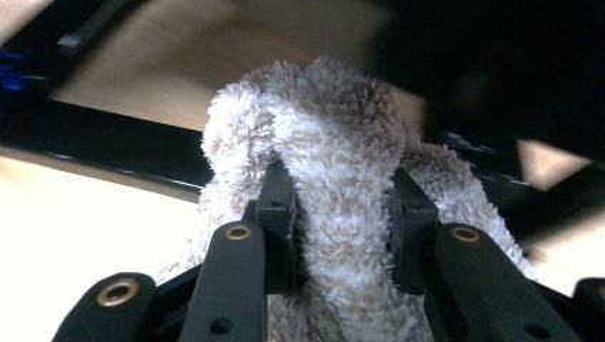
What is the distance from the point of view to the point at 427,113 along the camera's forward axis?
0.528ft

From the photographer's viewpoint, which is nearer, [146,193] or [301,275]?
[301,275]

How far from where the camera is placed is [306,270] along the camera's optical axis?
0.084 metres

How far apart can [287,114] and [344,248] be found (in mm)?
44

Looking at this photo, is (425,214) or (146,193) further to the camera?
(146,193)

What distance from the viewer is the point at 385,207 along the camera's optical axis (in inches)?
3.43

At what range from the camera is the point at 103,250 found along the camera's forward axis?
121 millimetres

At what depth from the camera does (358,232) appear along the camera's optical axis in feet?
0.275

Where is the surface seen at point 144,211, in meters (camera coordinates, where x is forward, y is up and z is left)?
(0.130, -0.017, 0.066)

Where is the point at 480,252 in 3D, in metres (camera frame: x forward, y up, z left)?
(0.062, -0.017, -0.036)

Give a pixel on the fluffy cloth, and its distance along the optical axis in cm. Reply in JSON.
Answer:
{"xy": [343, 177], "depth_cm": 8.9}

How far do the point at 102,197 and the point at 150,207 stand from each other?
2.2 cm

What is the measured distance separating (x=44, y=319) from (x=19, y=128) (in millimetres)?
85

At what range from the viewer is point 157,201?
13.3 centimetres

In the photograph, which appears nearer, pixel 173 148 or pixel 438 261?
pixel 438 261

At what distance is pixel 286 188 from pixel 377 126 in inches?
1.36

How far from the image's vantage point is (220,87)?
0.167m

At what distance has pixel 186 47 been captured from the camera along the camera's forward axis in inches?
7.19
